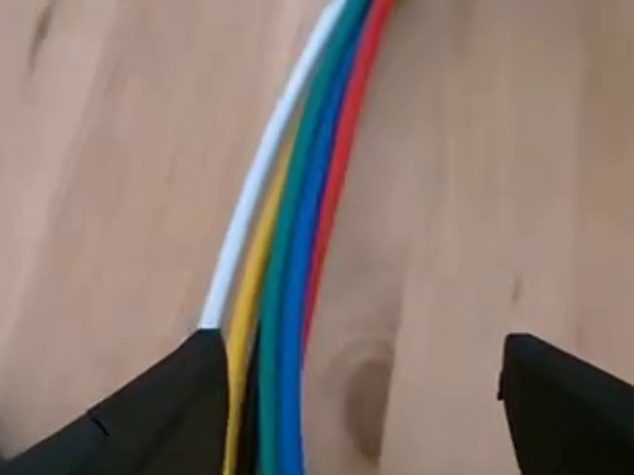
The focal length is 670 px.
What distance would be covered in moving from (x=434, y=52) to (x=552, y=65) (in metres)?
0.03

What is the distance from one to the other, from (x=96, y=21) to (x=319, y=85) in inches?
2.37

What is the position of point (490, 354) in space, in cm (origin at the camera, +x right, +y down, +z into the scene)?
(4.2, 2.8, 16.3)

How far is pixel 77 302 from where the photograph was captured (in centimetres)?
15.2

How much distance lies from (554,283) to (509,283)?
0.040 ft

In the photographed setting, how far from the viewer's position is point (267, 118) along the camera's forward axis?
0.17 meters

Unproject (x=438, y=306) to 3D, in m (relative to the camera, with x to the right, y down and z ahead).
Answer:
(0.030, 0.017, 0.164)

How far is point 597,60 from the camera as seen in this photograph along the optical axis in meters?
0.19

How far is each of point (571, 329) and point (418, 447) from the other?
49 mm

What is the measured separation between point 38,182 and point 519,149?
0.401 ft

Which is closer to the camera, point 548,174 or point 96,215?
point 96,215

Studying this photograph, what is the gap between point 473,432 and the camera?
15.7 cm

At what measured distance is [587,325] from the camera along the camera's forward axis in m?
0.17

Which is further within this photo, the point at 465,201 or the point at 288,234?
the point at 465,201

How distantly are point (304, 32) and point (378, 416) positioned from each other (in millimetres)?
101

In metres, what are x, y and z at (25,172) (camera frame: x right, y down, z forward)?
(-0.069, -0.015, 0.158)

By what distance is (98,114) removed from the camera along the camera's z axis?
165 mm

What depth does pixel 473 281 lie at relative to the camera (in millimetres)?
167

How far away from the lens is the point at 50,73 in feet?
0.55

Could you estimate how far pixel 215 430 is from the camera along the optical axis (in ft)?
0.29
